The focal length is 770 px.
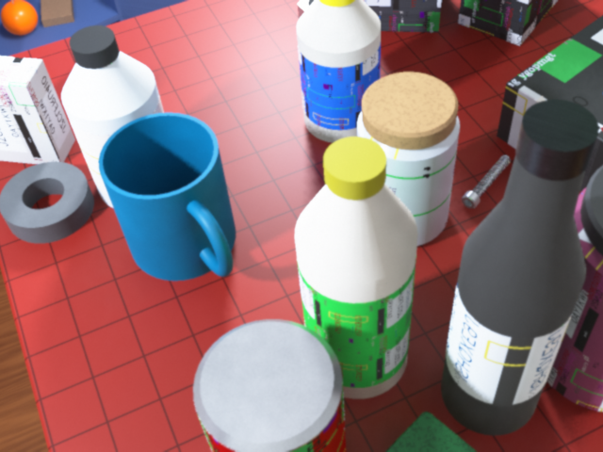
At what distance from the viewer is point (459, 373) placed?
435mm

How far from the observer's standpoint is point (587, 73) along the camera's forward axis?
1.905 ft

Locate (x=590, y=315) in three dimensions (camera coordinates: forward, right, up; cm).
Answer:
(40.7, 15.4, -4.8)

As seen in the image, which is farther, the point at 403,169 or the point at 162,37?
the point at 162,37

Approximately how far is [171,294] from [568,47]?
36.1 centimetres

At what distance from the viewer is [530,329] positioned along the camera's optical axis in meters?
0.370

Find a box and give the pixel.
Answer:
(8, 107)

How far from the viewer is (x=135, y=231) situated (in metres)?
0.519

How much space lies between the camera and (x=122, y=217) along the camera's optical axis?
1.693 ft

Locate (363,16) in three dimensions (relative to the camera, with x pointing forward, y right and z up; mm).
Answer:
(561, 45, 153)

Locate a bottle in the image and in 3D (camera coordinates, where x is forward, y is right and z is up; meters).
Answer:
(359, 267), at (0.384, 0.029, -0.021)

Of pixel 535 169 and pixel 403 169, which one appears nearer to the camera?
pixel 535 169

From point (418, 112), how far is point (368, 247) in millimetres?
137

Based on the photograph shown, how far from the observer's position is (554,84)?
0.576 meters

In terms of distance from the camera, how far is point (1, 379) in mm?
1530

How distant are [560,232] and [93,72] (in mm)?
327

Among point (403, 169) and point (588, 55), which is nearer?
point (403, 169)

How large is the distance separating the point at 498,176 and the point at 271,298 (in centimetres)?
20.5

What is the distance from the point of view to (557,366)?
1.511 feet
